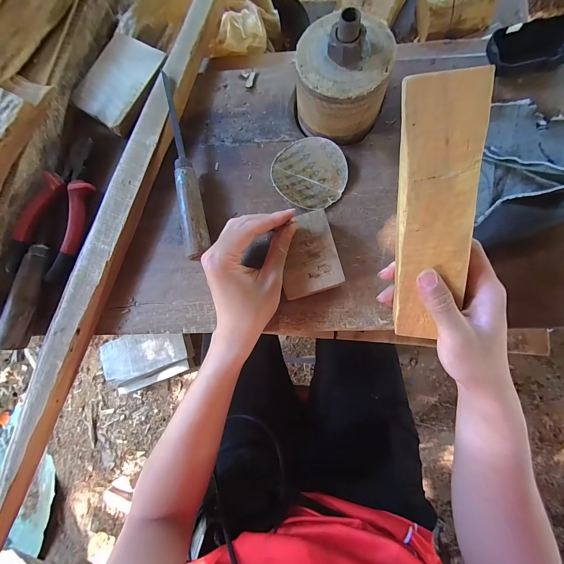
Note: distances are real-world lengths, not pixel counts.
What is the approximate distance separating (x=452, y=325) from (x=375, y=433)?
0.312m

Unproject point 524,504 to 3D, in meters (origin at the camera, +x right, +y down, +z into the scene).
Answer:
(0.237, 0.218, 0.268)

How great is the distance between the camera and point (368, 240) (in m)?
0.323

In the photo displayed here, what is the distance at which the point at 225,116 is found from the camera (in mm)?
361

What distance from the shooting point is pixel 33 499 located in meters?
1.297

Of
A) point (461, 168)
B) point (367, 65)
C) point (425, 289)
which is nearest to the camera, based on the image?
point (461, 168)

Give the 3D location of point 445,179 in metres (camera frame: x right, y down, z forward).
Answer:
(0.119, -0.075, 0.200)

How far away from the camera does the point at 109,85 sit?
35.9 cm

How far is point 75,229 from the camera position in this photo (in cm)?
34.4

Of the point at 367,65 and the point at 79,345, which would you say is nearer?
the point at 367,65

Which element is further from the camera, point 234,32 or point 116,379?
point 116,379

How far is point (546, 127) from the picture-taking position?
317 millimetres

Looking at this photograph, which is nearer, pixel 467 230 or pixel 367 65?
pixel 467 230

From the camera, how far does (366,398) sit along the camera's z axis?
0.470m

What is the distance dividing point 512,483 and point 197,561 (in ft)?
1.225

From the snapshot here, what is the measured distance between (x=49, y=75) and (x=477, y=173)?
0.496 m

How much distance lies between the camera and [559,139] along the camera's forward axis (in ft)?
1.036

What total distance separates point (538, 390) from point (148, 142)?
1296 millimetres

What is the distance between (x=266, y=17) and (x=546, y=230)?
1.632 feet

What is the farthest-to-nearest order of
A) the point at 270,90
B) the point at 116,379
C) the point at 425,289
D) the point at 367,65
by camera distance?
the point at 116,379 > the point at 270,90 > the point at 367,65 > the point at 425,289

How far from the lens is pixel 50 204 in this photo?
0.339m

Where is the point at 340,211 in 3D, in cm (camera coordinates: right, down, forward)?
(7.0, -8.4, 32.9)

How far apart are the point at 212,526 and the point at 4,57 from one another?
639 millimetres
